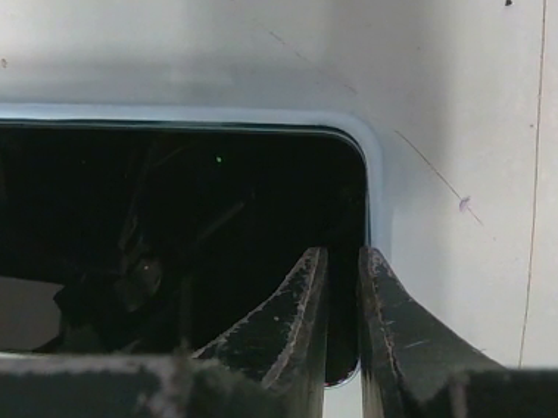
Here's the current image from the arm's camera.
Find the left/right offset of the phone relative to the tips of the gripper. Measured sideways from the fingers, the position of the phone is 0.076 m to the left.
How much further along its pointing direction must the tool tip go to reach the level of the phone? Along the tool axis, the phone sits beyond the tool tip by 0.015 m.
